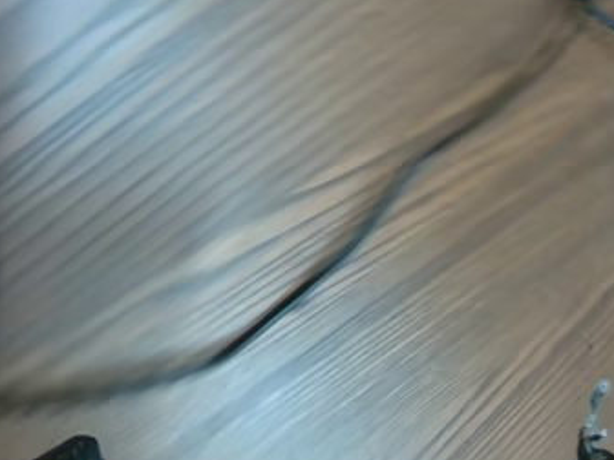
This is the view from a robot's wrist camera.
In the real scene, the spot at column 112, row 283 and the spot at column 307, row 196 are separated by 4 inches, point to point.
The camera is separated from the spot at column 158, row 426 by 10 inches.
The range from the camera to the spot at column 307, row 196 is 11 inches.
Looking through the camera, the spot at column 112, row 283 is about 10 inches away.
